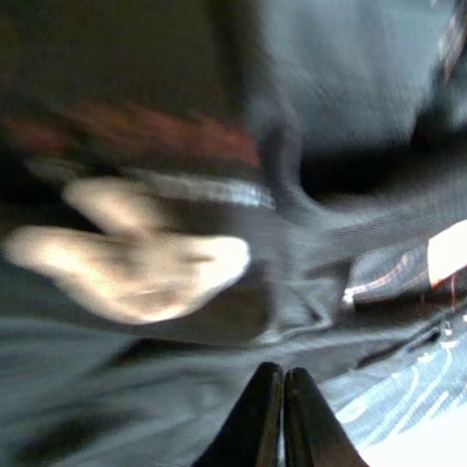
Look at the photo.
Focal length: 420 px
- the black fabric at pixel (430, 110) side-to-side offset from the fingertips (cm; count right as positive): 4
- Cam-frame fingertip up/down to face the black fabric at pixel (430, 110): up
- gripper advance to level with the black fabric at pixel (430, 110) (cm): 4
